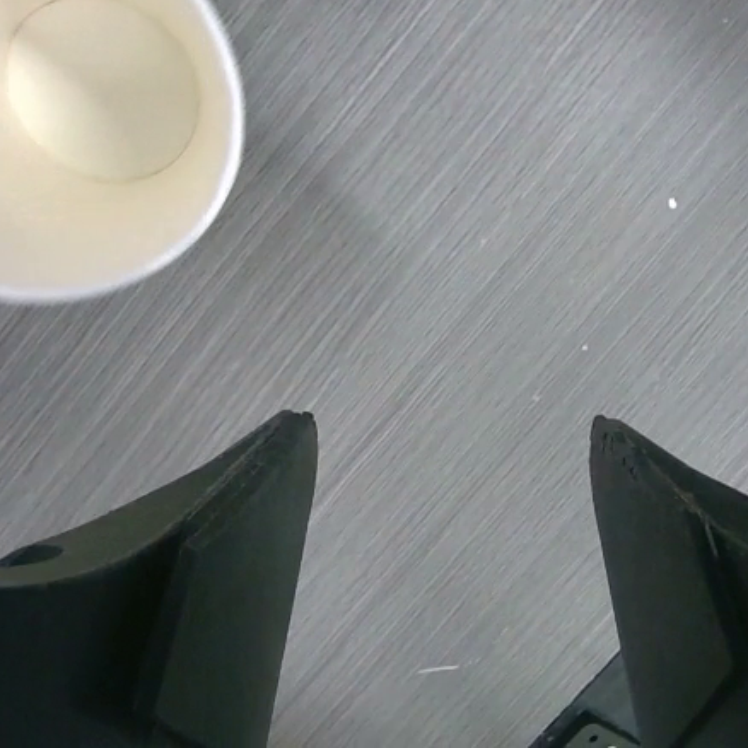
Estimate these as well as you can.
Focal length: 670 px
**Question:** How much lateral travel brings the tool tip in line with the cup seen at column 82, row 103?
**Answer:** left by 12.8 centimeters

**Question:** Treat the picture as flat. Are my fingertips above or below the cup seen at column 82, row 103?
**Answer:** below

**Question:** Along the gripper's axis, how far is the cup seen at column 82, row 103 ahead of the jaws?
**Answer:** ~12.9 centimeters

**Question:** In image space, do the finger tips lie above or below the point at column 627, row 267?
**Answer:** below

